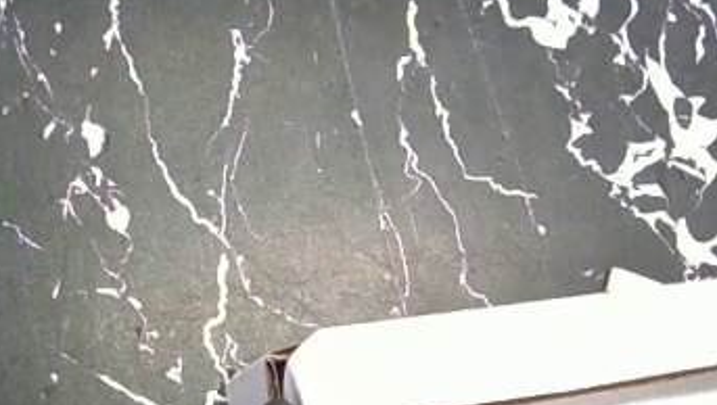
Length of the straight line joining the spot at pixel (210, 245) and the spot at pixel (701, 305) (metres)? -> roughly 0.119 m
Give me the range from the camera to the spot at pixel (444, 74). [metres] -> 0.257 m from the camera.
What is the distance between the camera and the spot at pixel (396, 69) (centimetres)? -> It's about 25.5 cm away.
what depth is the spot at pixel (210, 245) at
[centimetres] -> Somewhere near 23.1 cm.
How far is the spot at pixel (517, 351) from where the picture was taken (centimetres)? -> Somewhere near 15.7 cm.
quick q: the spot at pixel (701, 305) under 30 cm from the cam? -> yes
